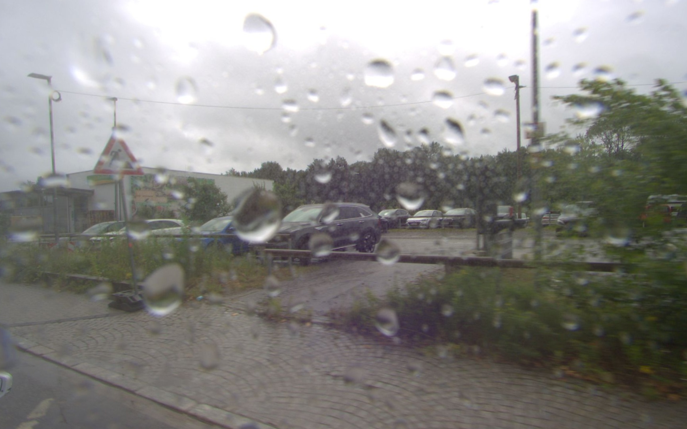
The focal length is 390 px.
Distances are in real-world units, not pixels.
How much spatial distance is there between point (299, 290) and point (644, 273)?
5.57 metres

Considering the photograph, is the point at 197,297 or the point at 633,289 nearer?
the point at 633,289

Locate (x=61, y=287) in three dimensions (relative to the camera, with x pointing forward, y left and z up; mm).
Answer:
(8911, 6340, -1586)

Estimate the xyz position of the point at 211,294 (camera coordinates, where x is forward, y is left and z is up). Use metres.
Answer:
(7.30, 2.47, -1.44)

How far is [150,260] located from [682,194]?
9.26 meters

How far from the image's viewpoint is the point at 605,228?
4.04m

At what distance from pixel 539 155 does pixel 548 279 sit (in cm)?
200

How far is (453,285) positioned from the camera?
4723mm

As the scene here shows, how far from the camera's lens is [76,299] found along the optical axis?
799 cm

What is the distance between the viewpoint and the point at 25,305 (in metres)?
7.72

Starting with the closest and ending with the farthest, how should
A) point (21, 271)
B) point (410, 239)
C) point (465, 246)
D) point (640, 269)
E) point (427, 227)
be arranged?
point (640, 269)
point (21, 271)
point (465, 246)
point (410, 239)
point (427, 227)

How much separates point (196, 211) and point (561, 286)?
31.2 metres

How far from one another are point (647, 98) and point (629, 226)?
1.15m

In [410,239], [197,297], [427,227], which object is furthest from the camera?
[427,227]

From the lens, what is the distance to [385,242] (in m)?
17.8

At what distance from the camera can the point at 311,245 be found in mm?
10659

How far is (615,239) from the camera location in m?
3.89

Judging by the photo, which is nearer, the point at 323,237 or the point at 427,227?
the point at 323,237

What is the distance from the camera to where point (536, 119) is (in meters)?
5.33

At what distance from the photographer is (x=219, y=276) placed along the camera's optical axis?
8.36 metres

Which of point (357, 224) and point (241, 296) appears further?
point (357, 224)

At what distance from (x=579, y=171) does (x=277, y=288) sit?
5833 millimetres

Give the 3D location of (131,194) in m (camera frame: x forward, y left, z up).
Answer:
(48.09, 25.82, 2.32)
